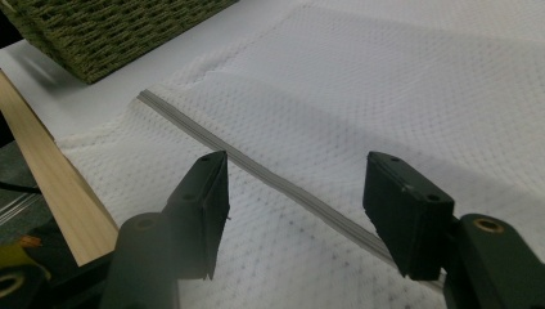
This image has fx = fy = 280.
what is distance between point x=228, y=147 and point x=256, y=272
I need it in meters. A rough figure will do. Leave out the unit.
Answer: 0.10
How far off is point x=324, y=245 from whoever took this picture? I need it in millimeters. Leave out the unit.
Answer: 147
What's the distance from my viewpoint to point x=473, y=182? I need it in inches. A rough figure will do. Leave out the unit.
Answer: 6
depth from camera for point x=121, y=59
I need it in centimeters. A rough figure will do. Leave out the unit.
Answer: 33
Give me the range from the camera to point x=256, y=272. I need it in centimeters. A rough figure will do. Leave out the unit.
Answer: 14
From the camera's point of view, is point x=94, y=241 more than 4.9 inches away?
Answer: yes
